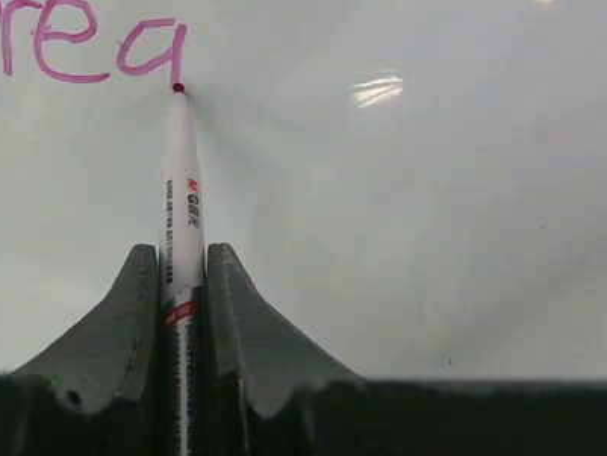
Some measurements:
Estimate the camera's range to the marker at <179, 173>. (Unit: cm) Reply in plain English.
Answer:
From the viewpoint of this photo, the marker at <179, 173> is 14.9 centimeters away.
What's the as-the-crow-flies distance from the marker at <179, 173> to pixel <516, 273>? (Unit: cm) Reply in plain English.
Answer:
The straight-line distance between the marker at <179, 173> and pixel <516, 273> is 11.8 centimeters.
How far off is pixel <188, 273> from whoever took this picture? (Unit: cm) Reply in plain English.
Answer:
Looking through the camera, pixel <188, 273> is about 12.5 centimeters away.
Need depth of pixel <395, 203> from the camera. (Unit: cm) Reply in plain English.
Answer:
The distance from the camera to pixel <395, 203> is 20.3 centimeters.
Pixel <395, 203> and pixel <79, 194>: distance? (Unit: cm) Reply in plain English.
Answer:
The estimated distance from pixel <79, 194> to pixel <395, 203> is 10.3 centimeters.
